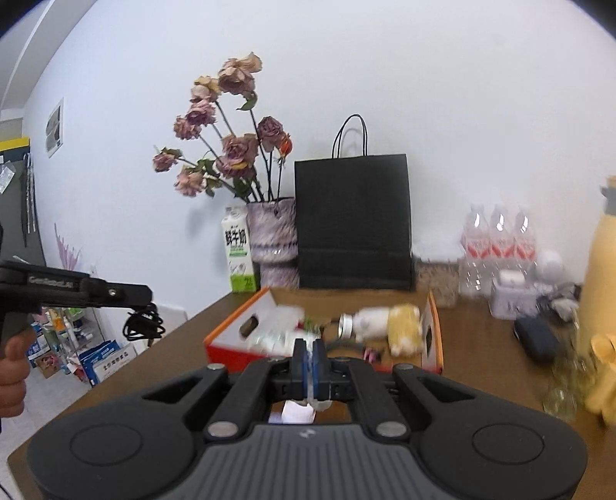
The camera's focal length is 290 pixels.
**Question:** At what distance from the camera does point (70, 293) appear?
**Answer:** Roughly 0.20 metres

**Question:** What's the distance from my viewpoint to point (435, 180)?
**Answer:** Roughly 0.58 metres

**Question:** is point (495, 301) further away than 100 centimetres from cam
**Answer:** No

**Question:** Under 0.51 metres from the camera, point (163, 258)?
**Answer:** No

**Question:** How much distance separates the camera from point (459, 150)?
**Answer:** Roughly 0.53 metres

